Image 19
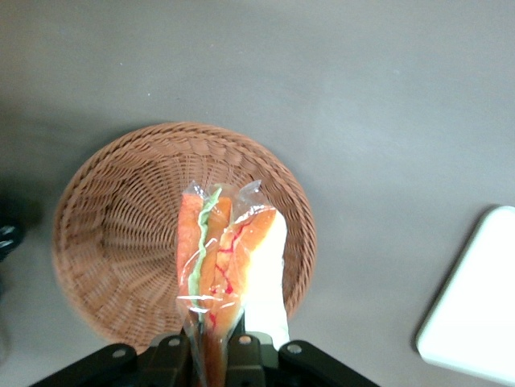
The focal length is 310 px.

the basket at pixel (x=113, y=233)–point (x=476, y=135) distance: 49 centimeters
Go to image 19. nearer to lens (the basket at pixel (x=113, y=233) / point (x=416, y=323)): the basket at pixel (x=113, y=233)
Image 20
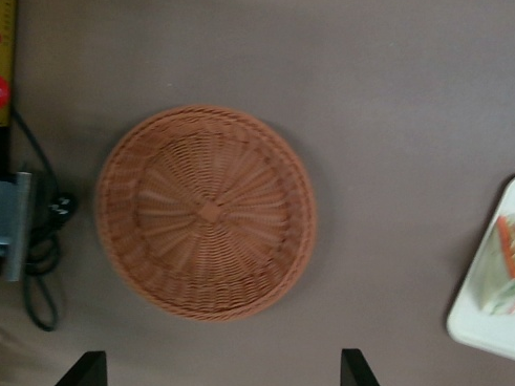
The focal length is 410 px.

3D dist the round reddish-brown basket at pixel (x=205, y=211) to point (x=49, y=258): 26 centimeters
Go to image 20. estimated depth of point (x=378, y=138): 55 centimeters
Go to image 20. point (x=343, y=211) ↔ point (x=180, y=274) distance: 25 centimeters
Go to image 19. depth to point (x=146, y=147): 33 centimeters
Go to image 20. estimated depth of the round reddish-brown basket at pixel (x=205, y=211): 58 centimeters
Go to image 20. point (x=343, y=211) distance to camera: 57 centimeters
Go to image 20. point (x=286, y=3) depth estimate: 53 centimeters
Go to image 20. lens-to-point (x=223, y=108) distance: 51 centimeters
